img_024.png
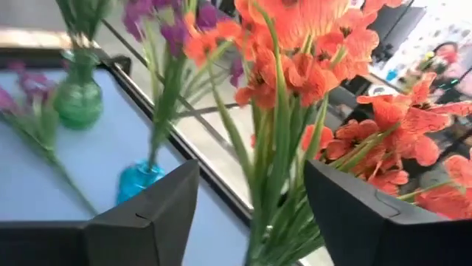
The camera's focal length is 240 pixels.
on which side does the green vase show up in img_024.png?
left
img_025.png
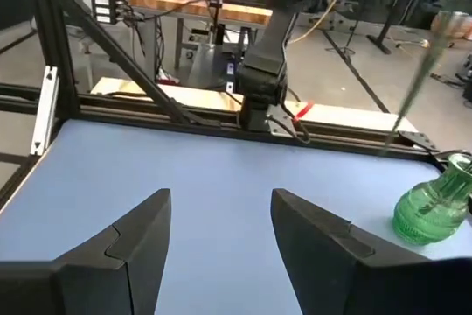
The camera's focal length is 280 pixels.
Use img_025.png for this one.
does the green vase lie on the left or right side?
right
